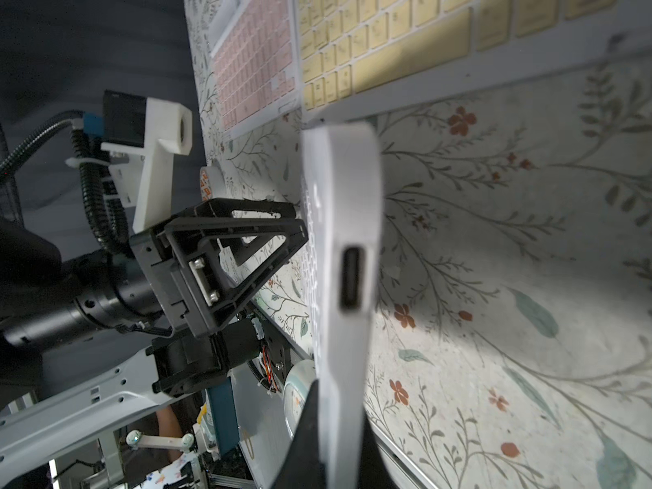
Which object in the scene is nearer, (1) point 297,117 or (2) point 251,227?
(2) point 251,227

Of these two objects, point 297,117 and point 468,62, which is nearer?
point 468,62

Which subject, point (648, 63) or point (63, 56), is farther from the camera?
point (63, 56)

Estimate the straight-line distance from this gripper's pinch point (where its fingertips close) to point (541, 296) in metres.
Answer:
0.100

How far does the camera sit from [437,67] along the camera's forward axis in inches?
5.45

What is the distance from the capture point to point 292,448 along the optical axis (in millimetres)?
67

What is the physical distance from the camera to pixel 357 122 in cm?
19.7

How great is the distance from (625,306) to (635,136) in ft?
0.189

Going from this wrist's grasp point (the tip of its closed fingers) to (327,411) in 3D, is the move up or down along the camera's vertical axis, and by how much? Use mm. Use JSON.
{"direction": "up", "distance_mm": 17}

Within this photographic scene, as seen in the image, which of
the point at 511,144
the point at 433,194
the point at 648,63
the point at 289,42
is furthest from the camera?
the point at 289,42

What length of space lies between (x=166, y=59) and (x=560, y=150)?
0.695 meters

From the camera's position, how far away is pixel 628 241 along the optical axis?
3.72 inches

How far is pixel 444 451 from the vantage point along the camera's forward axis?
7.30 inches

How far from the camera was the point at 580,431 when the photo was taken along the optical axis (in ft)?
0.385

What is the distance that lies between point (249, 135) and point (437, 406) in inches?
13.56

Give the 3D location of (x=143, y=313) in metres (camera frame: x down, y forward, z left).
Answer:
(0.044, 0.197, 0.126)

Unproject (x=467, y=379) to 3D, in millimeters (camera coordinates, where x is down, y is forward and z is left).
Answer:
(74, 159, -84)

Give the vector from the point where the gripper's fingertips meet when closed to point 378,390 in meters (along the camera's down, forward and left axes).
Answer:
(0.066, 0.138, -0.040)

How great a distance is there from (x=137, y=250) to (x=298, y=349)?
24.0cm

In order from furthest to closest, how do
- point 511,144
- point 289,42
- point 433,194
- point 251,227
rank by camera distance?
point 289,42 → point 251,227 → point 433,194 → point 511,144

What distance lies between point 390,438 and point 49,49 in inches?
29.02

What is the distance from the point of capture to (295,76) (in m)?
0.249

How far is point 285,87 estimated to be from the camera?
0.872 feet

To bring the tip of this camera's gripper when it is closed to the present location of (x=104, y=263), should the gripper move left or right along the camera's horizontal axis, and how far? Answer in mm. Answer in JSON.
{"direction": "left", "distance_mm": 151}

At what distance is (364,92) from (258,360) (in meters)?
0.423

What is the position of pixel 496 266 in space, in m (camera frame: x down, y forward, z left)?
(0.010, 0.134, -0.086)

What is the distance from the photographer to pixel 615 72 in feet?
0.292
